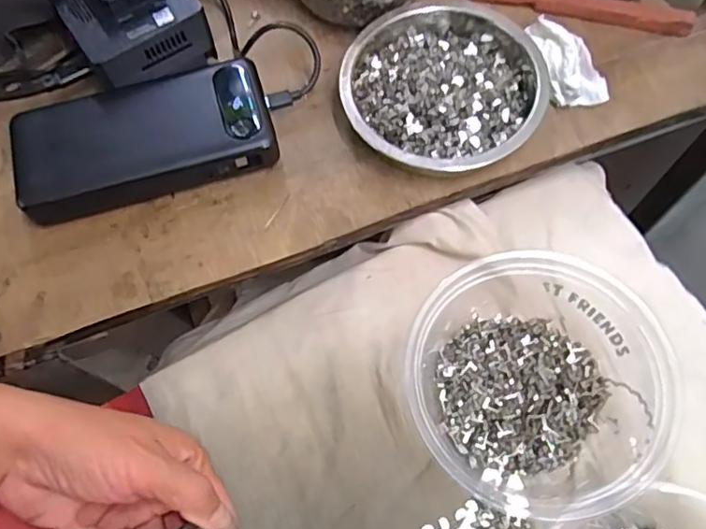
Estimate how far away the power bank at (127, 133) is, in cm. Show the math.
Endpoints: (12, 177), (270, 111)
Real size ≈ 16.6 cm
Apparent size = √((270 - 12)² + (177 - 111)²) = 266 px
Focal length ≈ 610 px
Distance = focal length × real size / apparent size = 610 × 16.6 / 266 = 38.1 cm
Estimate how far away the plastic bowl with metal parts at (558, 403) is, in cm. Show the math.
Endpoints: (407, 385), (678, 385)
Real size ≈ 14.9 cm
Apparent size = 678 - 407 = 271 px
Distance = focal length × real size / apparent size = 610 × 14.9 / 271 = 33.5 cm
